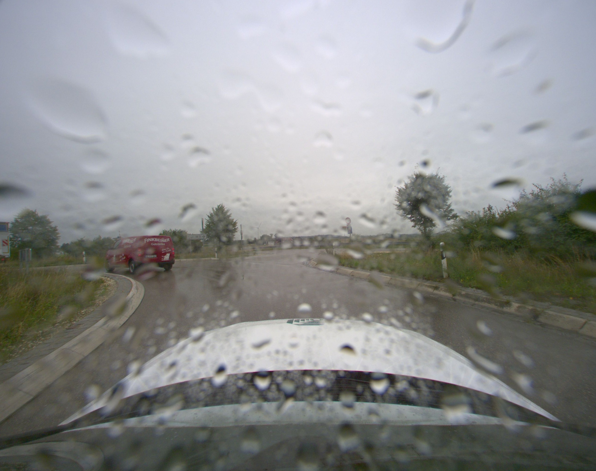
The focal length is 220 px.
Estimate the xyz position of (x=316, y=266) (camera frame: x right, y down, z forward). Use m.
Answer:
(0.75, 1.71, 12.11)

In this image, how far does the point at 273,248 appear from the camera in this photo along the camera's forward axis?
141ft

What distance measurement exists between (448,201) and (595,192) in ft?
18.7

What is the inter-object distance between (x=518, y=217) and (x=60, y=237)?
41.4 m

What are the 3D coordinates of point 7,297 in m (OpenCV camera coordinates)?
(-6.64, 1.39, 5.02)

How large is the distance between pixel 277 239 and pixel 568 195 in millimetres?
36817

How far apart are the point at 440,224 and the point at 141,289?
16.5 meters

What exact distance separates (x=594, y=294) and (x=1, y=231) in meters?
28.5

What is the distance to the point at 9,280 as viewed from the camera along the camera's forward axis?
23.6 feet

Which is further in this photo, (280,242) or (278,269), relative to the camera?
(280,242)

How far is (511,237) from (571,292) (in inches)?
260

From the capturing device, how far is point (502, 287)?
5083mm

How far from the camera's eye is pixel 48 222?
25351 millimetres

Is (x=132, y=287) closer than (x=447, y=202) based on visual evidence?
Yes

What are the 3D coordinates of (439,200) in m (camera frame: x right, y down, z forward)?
(9.42, -2.25, 15.27)

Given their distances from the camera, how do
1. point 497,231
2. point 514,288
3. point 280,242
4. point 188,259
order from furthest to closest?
point 280,242 > point 188,259 > point 497,231 > point 514,288

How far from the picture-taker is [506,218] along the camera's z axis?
10.3 meters

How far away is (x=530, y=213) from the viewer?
936 centimetres

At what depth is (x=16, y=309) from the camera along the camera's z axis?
4.20 m

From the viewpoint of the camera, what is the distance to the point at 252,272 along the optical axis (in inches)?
405

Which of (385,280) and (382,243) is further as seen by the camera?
(382,243)

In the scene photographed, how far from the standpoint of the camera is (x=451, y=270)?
610 centimetres

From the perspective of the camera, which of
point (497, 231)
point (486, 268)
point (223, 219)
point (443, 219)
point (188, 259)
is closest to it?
point (486, 268)
